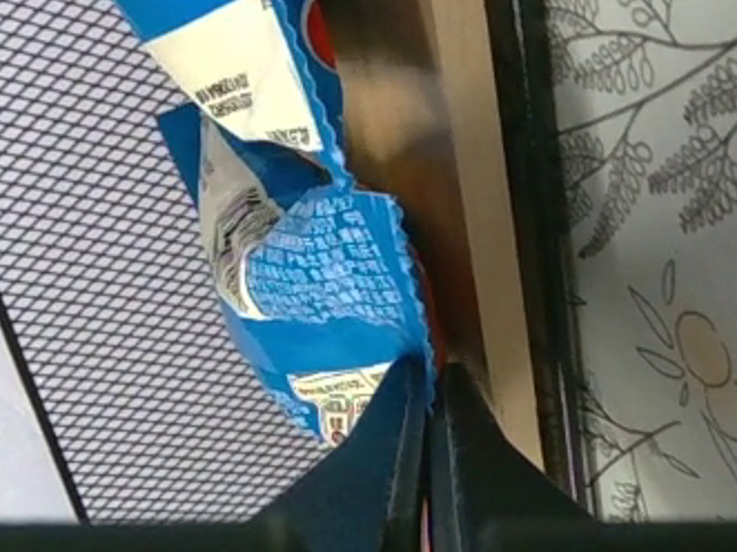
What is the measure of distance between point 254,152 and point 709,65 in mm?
71

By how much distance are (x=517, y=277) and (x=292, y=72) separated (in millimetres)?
45

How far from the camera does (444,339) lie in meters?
0.159

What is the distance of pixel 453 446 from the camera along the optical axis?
10.3 centimetres

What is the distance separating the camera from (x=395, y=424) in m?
0.112

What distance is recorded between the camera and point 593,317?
142 millimetres

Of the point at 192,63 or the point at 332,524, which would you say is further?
the point at 192,63

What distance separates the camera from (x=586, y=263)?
5.48 inches

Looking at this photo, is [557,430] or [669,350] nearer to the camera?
[669,350]

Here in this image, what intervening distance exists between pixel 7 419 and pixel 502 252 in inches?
16.04

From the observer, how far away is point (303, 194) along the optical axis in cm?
13.7

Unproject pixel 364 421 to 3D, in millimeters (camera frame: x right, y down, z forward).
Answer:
(0, 17, 113)

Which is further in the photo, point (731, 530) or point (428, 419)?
point (428, 419)

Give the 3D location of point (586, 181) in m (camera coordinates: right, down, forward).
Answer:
(0.031, -0.013, 0.132)

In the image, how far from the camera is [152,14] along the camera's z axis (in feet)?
0.456

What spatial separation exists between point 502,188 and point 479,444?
0.148 feet

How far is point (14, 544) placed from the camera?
3.5cm
